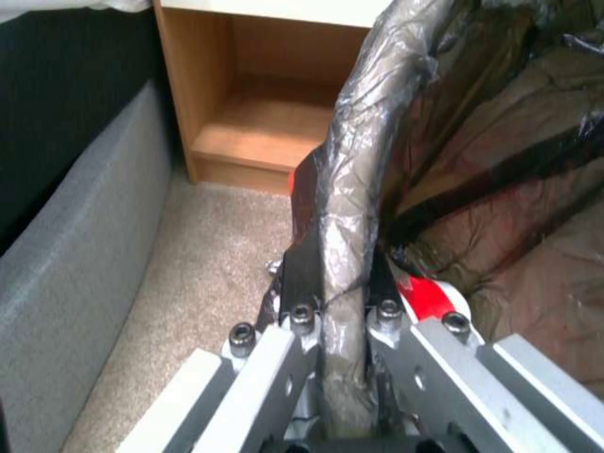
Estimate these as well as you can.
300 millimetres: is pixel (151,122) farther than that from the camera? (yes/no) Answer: Yes
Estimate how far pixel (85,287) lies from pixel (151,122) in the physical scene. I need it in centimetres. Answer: 24.0 centimetres
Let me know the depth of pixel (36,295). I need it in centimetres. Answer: 32.4 centimetres
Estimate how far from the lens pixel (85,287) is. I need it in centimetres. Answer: 39.3 centimetres
